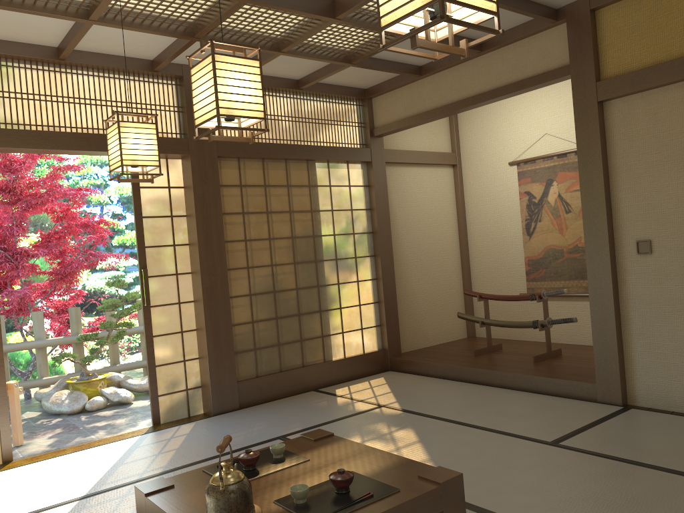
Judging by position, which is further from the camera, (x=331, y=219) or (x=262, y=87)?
(x=331, y=219)

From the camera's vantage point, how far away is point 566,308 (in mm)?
6197

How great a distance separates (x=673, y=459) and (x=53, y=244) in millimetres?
6837

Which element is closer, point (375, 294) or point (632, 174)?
point (632, 174)

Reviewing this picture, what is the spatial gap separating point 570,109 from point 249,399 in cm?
425

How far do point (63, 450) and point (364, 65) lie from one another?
12.9 feet

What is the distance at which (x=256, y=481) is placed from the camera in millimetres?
2532

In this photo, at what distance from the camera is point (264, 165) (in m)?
5.56

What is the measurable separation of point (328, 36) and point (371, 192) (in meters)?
2.08

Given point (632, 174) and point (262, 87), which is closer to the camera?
point (262, 87)

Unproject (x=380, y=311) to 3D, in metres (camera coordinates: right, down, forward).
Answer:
(0.41, 0.59, 6.34)

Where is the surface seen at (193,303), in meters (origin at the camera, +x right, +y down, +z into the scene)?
(-1.30, 0.41, 5.18)

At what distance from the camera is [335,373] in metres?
5.90

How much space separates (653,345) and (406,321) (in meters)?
2.81

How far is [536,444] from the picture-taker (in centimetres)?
366

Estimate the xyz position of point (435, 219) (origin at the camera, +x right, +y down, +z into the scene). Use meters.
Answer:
(1.09, -0.43, 6.93)

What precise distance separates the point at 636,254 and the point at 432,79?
2.50 meters

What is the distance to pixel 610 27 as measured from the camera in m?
4.26

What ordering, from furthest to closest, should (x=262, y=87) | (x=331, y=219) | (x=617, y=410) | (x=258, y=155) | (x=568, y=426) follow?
1. (x=331, y=219)
2. (x=258, y=155)
3. (x=617, y=410)
4. (x=568, y=426)
5. (x=262, y=87)

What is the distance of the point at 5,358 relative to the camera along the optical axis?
6525mm

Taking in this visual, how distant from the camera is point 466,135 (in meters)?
7.06

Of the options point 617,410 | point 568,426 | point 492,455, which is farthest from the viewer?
point 617,410

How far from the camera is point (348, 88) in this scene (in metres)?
6.12
